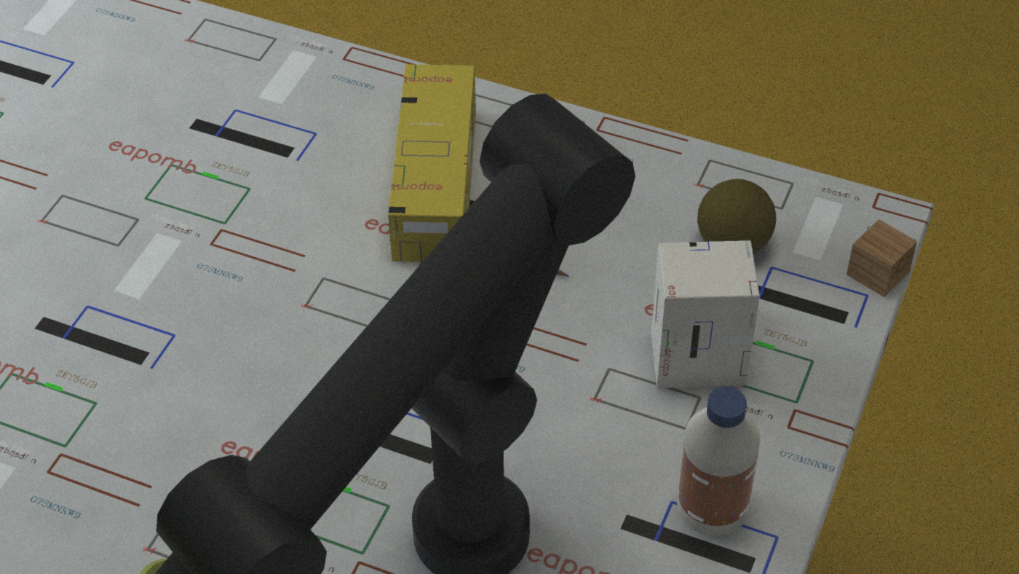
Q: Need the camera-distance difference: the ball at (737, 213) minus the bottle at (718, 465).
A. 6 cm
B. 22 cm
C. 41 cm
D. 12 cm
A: B. 22 cm
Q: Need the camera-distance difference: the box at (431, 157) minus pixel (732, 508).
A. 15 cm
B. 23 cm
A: B. 23 cm
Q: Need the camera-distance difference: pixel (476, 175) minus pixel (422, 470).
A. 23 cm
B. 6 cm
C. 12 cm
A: A. 23 cm
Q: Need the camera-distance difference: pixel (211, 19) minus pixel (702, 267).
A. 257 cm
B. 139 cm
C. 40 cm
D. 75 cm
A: C. 40 cm
